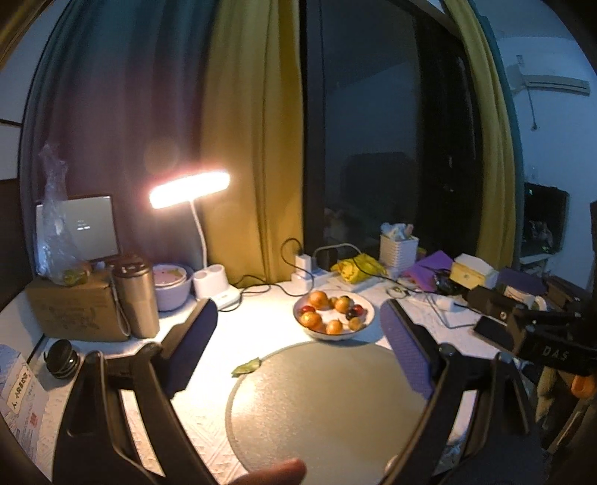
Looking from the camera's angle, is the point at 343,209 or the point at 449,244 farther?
the point at 449,244

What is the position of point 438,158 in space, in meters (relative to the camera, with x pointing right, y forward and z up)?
(0.764, 1.002, 0.445)

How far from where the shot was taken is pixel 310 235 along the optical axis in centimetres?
72.6

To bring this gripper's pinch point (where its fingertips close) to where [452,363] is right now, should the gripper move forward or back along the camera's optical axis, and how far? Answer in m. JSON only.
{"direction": "back", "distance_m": 0.070}

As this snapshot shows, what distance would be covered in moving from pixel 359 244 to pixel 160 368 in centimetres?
87.7

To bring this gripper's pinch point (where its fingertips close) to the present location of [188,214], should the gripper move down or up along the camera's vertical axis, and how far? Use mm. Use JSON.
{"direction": "up", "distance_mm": 98}

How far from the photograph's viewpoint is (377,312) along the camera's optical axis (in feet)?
1.637

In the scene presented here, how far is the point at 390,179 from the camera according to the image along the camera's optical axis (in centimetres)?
87.4

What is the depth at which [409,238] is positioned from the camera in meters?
0.667

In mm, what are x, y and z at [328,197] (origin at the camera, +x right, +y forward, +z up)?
(106, 742, 144)

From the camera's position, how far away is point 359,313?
47.5 cm

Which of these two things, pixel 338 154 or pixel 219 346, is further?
pixel 338 154

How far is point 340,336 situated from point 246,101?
525 millimetres

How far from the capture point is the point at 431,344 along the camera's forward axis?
0.240ft

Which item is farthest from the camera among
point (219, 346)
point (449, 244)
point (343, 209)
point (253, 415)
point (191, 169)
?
point (449, 244)

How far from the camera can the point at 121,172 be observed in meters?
0.425

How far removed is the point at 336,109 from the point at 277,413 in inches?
31.92

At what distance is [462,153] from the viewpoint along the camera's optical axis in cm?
87.9

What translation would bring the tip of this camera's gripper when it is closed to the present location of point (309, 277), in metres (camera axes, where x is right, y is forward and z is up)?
(0.037, 0.514, -0.070)

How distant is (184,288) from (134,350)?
0.197 meters

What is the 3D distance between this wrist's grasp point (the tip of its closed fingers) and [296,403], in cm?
24.5

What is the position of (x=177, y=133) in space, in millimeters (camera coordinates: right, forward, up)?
(-291, 455, 262)

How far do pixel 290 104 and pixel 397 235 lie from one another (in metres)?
0.491

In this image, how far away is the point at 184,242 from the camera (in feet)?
1.729

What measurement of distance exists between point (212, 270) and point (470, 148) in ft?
4.095

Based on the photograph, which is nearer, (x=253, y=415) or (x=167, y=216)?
(x=253, y=415)

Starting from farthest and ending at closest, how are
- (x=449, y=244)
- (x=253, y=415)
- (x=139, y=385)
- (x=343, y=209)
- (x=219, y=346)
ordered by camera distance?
1. (x=449, y=244)
2. (x=343, y=209)
3. (x=219, y=346)
4. (x=253, y=415)
5. (x=139, y=385)
